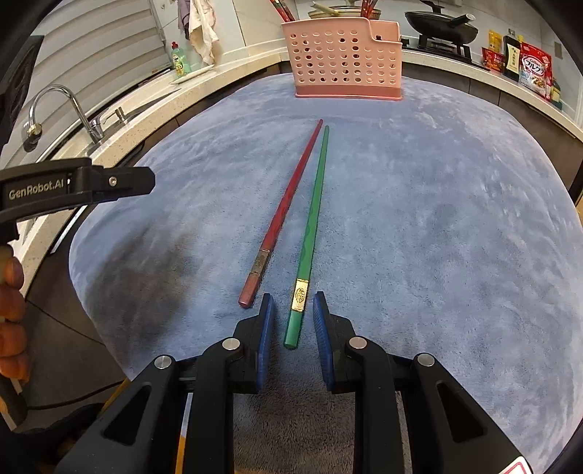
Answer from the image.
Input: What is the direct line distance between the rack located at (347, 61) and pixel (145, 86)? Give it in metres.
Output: 0.990 m.
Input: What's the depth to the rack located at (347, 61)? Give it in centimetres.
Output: 25.6 cm.
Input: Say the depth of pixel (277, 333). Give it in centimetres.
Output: 12.0 cm.
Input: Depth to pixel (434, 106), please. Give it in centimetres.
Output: 26.7 cm.
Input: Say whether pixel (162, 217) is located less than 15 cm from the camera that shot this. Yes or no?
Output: No.
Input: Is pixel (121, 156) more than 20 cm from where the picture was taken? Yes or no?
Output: Yes.
